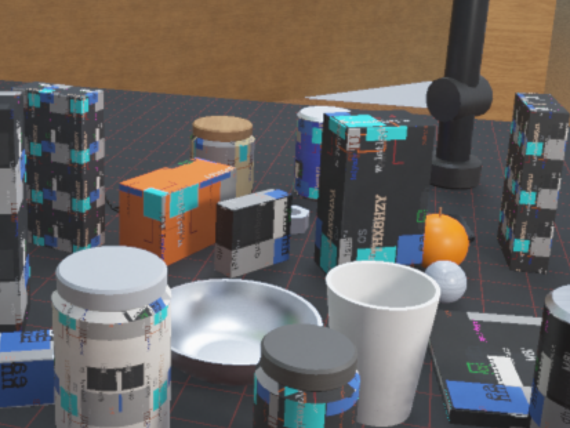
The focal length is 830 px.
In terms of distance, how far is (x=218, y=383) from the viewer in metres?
0.64

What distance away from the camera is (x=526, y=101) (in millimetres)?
890

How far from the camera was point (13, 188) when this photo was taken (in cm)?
65.2

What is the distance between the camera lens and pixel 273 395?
1.702 feet

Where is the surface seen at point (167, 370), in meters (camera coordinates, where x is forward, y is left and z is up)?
(0.555, 0.078, -0.103)

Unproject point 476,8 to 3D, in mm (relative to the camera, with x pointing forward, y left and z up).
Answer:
(1079, -244, 263)

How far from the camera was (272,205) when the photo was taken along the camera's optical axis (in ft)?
2.81

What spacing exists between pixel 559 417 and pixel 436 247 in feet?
1.04

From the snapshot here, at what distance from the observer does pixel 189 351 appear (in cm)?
70.0

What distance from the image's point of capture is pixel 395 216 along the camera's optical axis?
834mm

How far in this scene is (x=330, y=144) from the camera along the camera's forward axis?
32.67 inches
